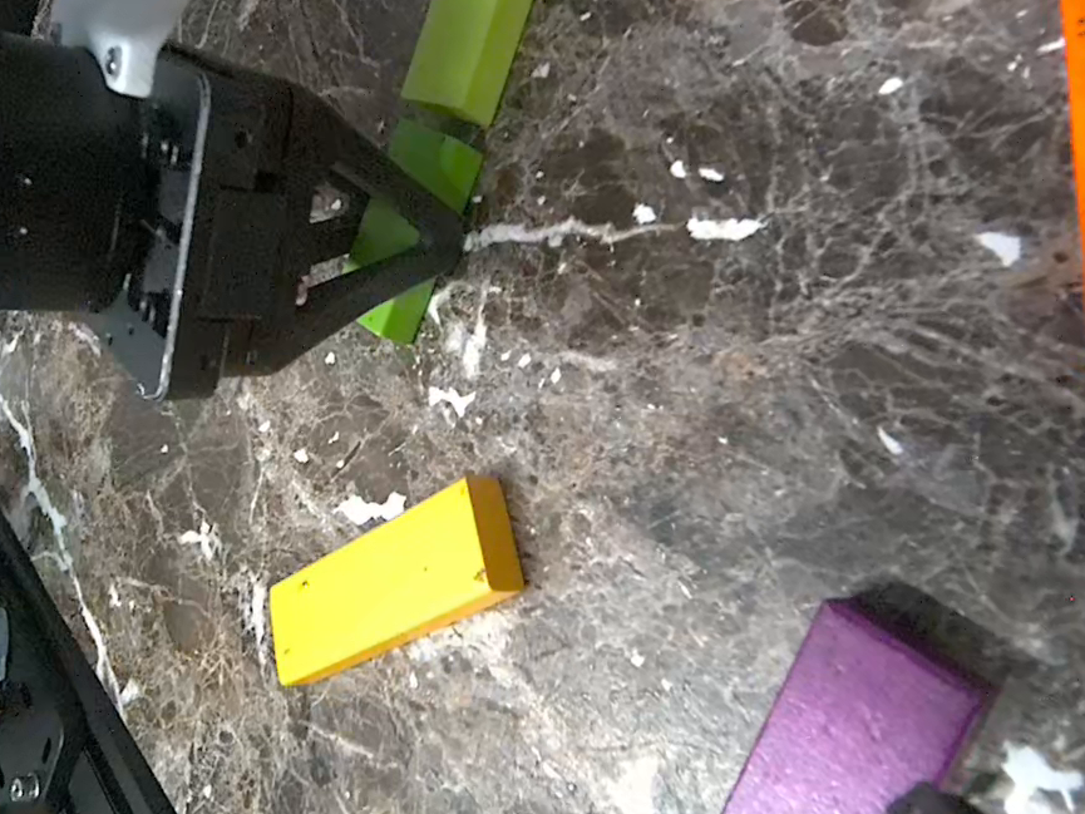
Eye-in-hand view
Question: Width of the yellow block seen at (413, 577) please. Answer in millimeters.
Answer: 31 mm

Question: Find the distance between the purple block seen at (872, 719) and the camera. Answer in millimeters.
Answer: 150 mm

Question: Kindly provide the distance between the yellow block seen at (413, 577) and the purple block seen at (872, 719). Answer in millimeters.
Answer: 118 mm

